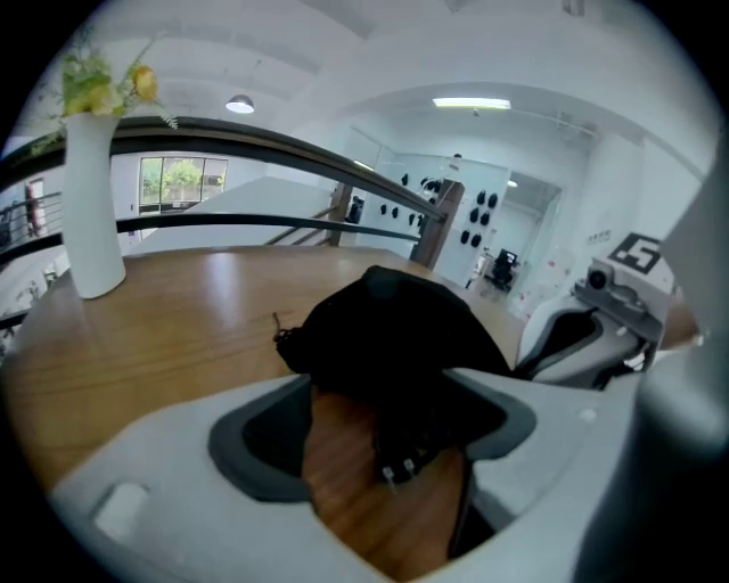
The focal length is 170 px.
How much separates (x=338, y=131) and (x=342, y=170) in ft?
9.864

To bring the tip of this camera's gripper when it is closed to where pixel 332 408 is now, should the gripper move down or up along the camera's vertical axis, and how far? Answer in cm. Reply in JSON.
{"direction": "down", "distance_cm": 4.6}

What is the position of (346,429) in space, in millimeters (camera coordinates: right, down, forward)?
(-19, 110, 111)

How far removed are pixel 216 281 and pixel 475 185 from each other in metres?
3.497

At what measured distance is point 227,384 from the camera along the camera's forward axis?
107 millimetres

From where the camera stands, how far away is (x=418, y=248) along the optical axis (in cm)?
113.1

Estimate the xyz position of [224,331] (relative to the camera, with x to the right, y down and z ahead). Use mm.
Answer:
(-157, 46, 150)

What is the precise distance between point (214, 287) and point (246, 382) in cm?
17.0

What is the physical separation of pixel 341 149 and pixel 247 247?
129.64 inches

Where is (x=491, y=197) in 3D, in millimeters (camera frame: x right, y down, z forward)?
(1994, -1514, 2296)

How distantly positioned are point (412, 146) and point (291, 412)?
421.9 centimetres

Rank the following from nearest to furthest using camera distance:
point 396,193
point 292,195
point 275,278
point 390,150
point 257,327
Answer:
1. point 257,327
2. point 275,278
3. point 396,193
4. point 292,195
5. point 390,150

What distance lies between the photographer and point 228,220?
0.364m

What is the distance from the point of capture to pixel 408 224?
3394 mm

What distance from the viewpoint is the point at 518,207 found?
3.049 m

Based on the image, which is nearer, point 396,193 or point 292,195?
point 396,193

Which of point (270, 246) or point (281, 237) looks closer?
point (270, 246)

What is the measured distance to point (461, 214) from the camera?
8.837 feet

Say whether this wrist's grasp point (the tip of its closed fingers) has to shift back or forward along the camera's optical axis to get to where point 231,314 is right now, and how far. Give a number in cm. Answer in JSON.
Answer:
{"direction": "forward", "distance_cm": 6.3}

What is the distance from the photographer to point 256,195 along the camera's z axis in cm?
140.9

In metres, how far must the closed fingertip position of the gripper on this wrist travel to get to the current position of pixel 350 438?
0.065

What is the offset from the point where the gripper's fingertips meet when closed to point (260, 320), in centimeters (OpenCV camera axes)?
(-13.9, -1.6, 7.2)

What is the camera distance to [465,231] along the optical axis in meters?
2.732

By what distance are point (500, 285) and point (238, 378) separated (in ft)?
16.896

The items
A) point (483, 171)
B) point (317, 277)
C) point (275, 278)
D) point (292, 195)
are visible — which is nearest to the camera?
point (275, 278)

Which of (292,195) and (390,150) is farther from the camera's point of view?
(390,150)

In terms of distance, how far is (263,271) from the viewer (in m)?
0.283
